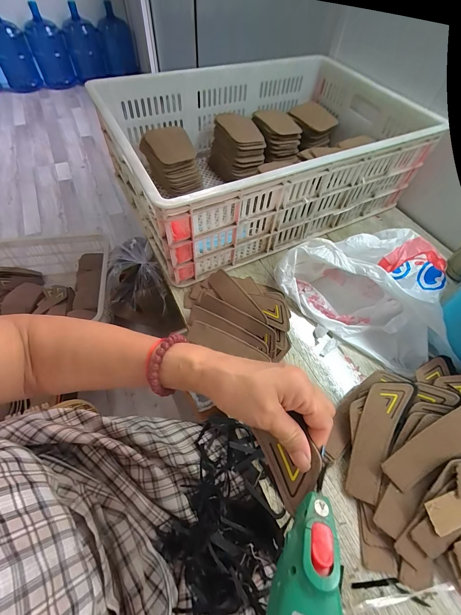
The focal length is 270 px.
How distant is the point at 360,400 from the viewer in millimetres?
372

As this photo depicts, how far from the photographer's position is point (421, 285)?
0.422m

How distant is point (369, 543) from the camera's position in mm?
312

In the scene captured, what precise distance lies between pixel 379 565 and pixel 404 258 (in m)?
0.428

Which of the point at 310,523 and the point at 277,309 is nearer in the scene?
the point at 310,523

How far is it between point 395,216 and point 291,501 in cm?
71.7

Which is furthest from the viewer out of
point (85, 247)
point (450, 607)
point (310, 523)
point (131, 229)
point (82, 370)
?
point (131, 229)

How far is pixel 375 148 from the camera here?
462 millimetres

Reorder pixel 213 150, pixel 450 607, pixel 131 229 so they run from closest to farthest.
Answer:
pixel 450 607 < pixel 213 150 < pixel 131 229

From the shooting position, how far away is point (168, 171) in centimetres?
60.0

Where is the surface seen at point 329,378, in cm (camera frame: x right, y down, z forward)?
(15.6, 11.2, 42.3)

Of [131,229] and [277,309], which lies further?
[131,229]

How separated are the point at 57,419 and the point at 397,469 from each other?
1.446 ft

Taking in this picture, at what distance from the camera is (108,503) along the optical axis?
0.292 meters

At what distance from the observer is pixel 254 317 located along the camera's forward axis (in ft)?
1.375

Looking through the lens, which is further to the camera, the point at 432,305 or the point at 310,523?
the point at 432,305

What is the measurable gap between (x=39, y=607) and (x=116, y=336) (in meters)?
0.177

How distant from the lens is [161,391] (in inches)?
9.78

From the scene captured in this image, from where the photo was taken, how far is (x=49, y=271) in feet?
4.066

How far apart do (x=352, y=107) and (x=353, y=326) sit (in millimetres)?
644

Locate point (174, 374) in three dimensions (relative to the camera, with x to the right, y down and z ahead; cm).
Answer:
(-4.9, 5.9, 23.4)

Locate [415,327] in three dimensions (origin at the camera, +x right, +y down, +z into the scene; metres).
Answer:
(0.311, 0.034, 0.451)

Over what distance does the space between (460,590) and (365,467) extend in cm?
14.6
